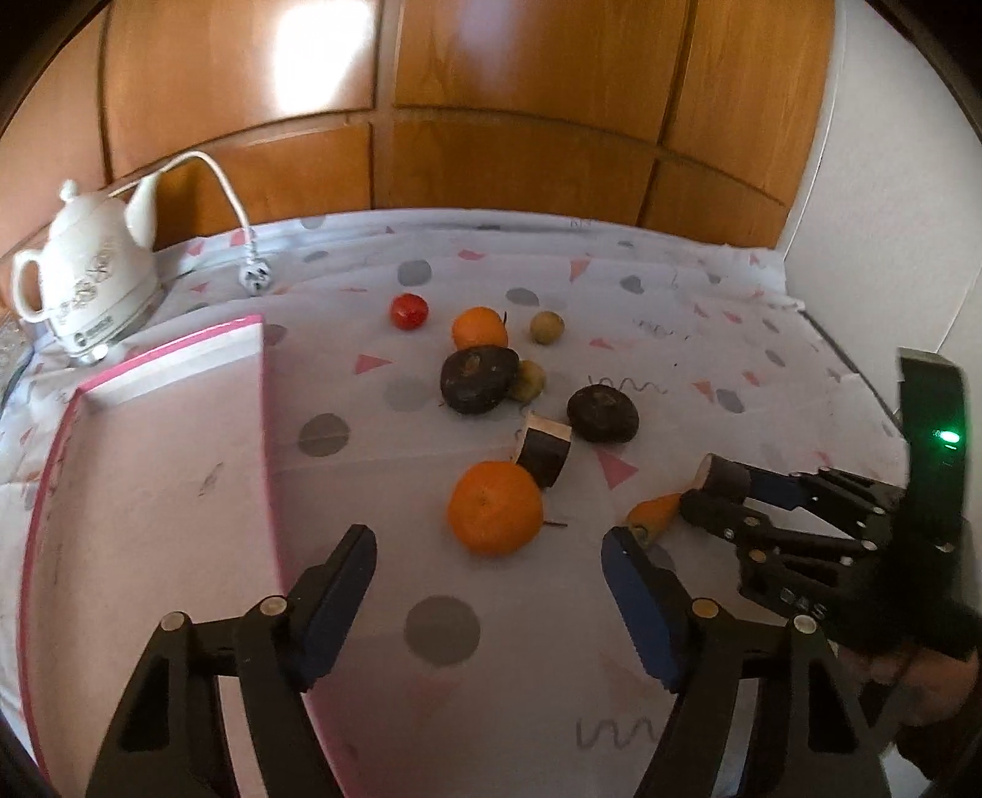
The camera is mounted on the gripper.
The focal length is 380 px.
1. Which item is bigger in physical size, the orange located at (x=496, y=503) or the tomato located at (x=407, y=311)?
the orange
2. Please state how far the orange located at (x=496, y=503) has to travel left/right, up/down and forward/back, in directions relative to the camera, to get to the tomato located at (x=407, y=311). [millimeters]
left 62 mm; up 114 mm; forward 112 mm
